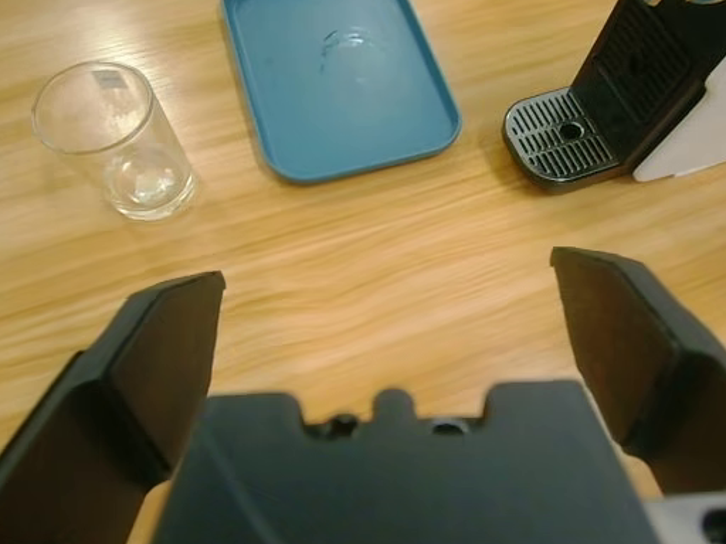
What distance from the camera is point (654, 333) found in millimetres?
74

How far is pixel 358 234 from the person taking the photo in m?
0.33

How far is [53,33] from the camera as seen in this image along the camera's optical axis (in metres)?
0.40

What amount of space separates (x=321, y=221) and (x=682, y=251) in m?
0.29

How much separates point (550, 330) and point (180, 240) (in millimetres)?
286

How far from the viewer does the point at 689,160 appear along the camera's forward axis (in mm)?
339

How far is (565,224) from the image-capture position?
339 millimetres

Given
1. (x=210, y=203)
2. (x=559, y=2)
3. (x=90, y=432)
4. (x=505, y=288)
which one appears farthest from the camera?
(x=559, y=2)

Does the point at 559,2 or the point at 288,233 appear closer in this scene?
the point at 288,233

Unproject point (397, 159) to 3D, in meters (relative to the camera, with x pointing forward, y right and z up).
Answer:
(0.348, 0.029, 0.091)

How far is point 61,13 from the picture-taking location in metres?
0.41

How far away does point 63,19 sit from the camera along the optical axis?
0.41 meters

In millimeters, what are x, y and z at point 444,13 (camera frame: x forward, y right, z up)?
(427, 80, 252)

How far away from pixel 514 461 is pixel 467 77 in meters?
0.41

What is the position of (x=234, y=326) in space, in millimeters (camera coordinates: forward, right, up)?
(302, -91, -39)

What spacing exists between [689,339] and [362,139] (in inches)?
12.77

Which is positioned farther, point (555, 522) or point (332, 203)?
point (332, 203)

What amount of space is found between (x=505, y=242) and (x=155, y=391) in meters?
0.29

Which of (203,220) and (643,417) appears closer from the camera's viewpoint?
(643,417)

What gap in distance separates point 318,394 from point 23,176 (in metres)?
0.29

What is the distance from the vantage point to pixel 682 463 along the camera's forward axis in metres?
0.07

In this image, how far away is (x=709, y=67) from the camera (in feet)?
0.80

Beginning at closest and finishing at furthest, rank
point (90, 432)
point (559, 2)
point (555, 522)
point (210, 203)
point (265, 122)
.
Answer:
point (555, 522) < point (90, 432) < point (210, 203) < point (265, 122) < point (559, 2)
